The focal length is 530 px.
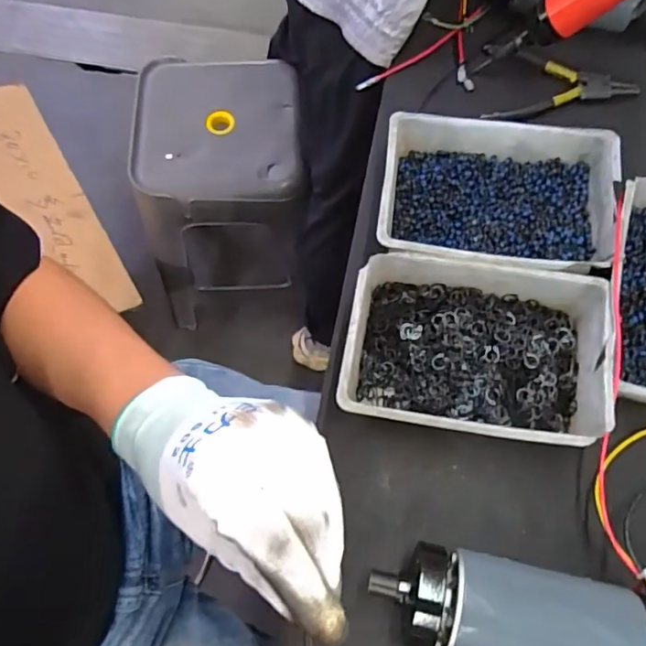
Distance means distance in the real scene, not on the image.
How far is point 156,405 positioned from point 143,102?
30.68 inches

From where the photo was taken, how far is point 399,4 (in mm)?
541

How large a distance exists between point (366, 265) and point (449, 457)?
173 mm

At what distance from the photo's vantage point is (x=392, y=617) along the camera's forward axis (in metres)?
0.385

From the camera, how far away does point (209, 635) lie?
54.0 centimetres

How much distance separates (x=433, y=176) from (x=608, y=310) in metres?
0.202

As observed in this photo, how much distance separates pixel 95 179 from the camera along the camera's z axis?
151.3 centimetres

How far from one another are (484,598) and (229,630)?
1.082 ft

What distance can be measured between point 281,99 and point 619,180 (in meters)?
0.647

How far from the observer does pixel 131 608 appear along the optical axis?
0.479 m

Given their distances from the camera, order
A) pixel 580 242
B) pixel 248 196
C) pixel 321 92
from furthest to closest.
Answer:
pixel 248 196 > pixel 321 92 > pixel 580 242

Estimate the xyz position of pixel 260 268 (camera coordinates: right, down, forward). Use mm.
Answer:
(-157, -134, 1351)

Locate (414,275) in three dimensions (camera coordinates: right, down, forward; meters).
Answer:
(0.080, -0.040, 0.469)

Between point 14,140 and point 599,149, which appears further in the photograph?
point 14,140

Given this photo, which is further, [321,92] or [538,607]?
[321,92]

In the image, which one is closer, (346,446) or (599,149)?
(346,446)

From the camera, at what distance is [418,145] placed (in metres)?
0.530

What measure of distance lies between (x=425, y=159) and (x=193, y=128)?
54.1 cm

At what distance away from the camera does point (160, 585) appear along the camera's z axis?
0.518 meters

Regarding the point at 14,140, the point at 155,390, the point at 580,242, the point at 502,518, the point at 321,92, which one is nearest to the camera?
the point at 155,390

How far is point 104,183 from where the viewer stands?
1508 millimetres

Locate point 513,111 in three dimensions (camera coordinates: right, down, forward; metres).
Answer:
(0.197, -0.217, 0.562)

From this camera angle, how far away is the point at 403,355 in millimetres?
457
